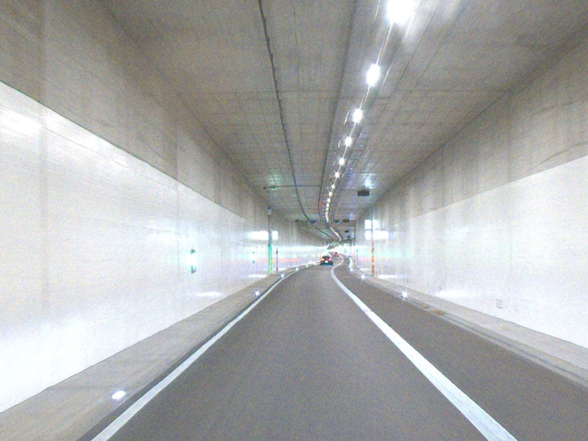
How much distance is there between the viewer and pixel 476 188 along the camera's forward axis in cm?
2404

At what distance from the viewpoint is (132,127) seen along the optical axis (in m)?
14.9

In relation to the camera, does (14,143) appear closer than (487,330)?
Yes

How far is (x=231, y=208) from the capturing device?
34.0 metres

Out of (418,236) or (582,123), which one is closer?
(582,123)

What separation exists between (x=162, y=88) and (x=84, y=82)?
6.16m

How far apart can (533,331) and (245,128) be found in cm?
1159

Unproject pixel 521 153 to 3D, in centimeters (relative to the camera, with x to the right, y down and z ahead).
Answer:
(490, -138, 1892)

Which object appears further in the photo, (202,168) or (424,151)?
(424,151)

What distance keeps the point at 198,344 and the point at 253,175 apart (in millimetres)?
26810

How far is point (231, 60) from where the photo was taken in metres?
16.8

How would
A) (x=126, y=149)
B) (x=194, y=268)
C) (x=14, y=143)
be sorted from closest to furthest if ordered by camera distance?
1. (x=14, y=143)
2. (x=126, y=149)
3. (x=194, y=268)

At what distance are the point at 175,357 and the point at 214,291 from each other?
1449cm

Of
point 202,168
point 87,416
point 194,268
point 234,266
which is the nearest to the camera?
point 87,416

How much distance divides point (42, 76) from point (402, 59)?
7.87 meters

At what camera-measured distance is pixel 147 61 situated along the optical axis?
16.5 m

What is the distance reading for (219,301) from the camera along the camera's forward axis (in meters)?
27.6

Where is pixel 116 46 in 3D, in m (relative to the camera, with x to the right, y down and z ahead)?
(-2.72, -2.52, 13.80)

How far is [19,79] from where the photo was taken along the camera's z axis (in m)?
9.17

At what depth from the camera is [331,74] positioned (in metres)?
18.3

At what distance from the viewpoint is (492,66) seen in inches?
686

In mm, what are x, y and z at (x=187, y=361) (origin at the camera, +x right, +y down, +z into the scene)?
(-1497, 1887, 12456)

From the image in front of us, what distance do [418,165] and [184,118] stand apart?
1698 cm
